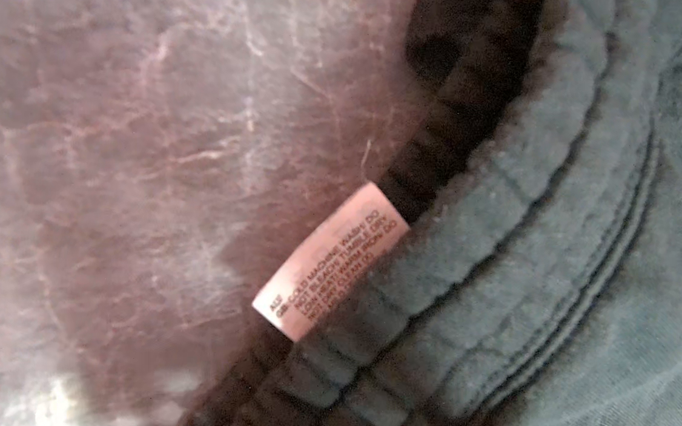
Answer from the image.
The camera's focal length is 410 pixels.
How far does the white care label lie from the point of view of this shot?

about 94 mm

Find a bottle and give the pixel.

can't see any bottle

